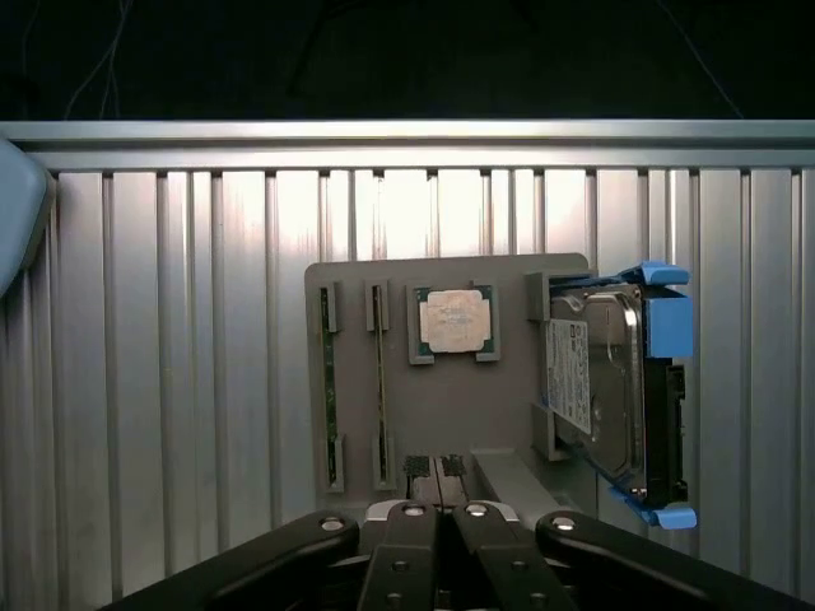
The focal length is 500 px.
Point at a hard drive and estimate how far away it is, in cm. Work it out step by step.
Position in the image: (613, 397)
Edges: (611, 286), (617, 489)
Apparent size = √((617 - 611)² + (489 - 286)²) = 203 px
Physical size ≈ 10.0 cm
Distance = focal length · physical size / apparent size = 500 · 10.0 / 203 = 24.6 cm
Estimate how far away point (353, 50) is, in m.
1.138
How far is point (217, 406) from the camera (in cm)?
36.8
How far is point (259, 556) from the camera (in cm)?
8.7
